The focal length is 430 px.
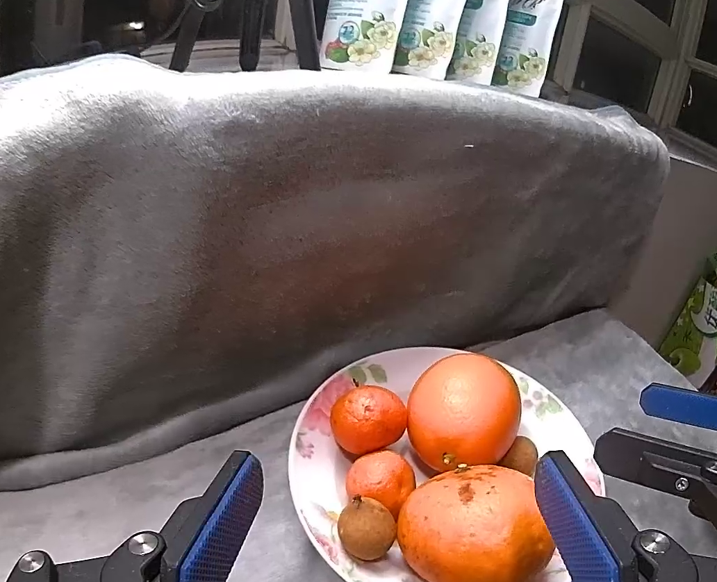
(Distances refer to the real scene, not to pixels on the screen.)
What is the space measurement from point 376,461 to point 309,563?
0.210 feet

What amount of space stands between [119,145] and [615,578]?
0.209m

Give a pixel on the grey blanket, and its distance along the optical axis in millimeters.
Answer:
(60,242), 156 millimeters

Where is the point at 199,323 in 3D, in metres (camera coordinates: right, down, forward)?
(-0.079, 0.015, 0.202)

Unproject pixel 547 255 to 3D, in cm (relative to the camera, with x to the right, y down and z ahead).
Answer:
(14.7, -3.0, 31.1)

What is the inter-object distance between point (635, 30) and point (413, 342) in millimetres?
1595

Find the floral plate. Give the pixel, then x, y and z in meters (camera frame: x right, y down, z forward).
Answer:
(306,492), at (-0.027, 0.096, 0.189)

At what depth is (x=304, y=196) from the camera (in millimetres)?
199

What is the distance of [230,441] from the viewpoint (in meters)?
0.237

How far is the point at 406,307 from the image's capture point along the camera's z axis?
279 mm

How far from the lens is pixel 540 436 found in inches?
9.37

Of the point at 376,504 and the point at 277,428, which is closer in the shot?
the point at 376,504

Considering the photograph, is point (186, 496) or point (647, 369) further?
point (647, 369)

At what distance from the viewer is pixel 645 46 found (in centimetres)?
119.7

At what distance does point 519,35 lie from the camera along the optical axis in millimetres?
393

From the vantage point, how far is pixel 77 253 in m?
0.162

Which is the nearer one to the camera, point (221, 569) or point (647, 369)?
point (221, 569)

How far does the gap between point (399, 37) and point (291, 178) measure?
0.278 meters

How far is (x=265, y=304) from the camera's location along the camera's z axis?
0.218m
